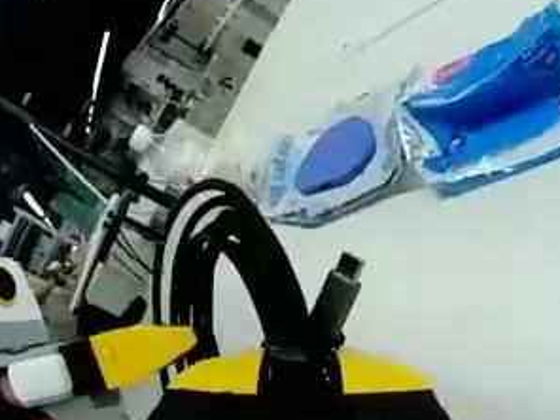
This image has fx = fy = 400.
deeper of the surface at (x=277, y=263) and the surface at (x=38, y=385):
The surface at (x=38, y=385)
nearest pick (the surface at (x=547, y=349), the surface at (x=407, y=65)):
The surface at (x=547, y=349)
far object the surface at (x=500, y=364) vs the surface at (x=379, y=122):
The surface at (x=379, y=122)
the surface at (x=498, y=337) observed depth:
6 inches
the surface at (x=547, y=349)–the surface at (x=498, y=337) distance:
1 inch
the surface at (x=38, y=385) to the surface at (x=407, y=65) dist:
15 inches
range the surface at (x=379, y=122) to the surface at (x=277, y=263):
9 inches
